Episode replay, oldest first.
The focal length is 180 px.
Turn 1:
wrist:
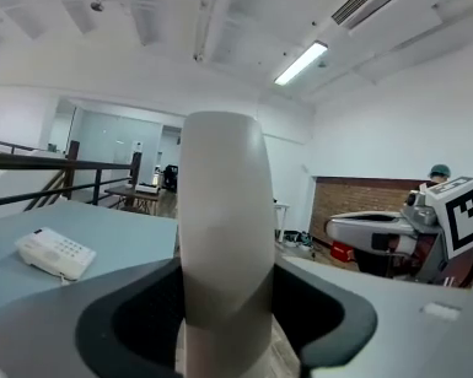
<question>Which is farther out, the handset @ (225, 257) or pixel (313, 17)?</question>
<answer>Pixel (313, 17)</answer>
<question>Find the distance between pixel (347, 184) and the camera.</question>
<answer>Approximately 3.3m</answer>
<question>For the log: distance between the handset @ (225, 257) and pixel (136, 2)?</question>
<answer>Approximately 3.6m</answer>
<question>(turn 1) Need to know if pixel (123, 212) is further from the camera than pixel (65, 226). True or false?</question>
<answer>True</answer>
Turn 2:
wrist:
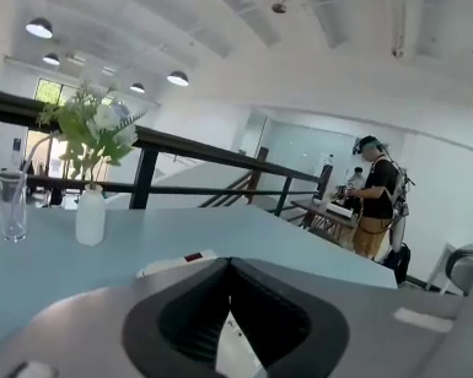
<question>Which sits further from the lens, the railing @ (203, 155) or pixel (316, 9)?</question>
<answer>Pixel (316, 9)</answer>
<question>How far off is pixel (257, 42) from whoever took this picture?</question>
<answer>Approximately 3.5m</answer>
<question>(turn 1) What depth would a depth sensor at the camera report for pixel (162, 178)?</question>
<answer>Approximately 7.2m</answer>
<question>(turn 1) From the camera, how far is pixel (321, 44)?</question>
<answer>Approximately 1.8m</answer>
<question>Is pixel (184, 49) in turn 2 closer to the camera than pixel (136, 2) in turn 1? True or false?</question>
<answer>False</answer>
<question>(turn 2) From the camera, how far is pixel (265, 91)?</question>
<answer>Approximately 3.6m</answer>
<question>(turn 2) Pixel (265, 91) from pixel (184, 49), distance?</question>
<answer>Approximately 2.7m</answer>
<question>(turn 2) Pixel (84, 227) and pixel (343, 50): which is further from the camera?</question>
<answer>Pixel (343, 50)</answer>
